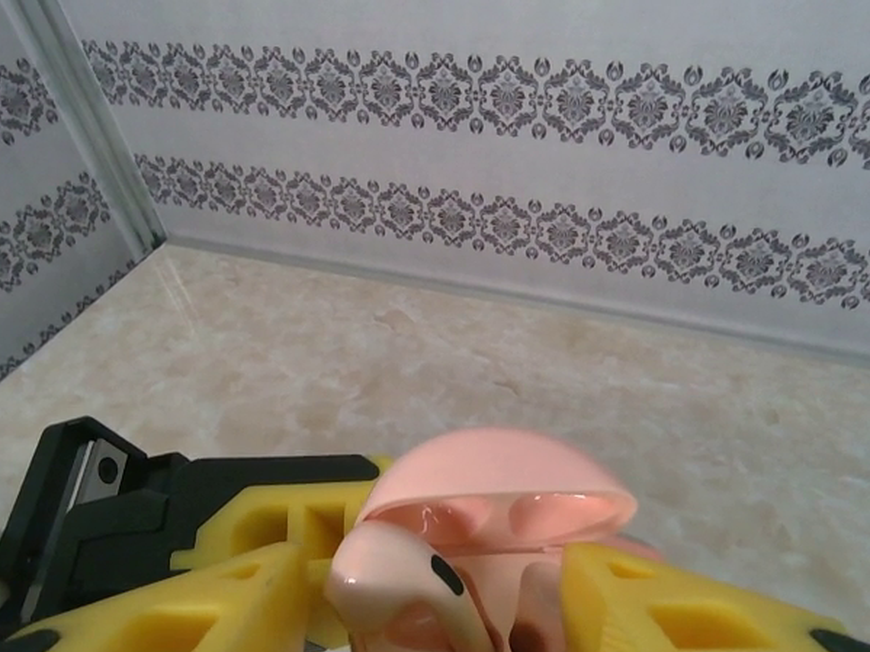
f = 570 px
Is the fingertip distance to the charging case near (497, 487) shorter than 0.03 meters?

Yes.

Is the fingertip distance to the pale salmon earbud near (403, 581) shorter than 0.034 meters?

Yes.

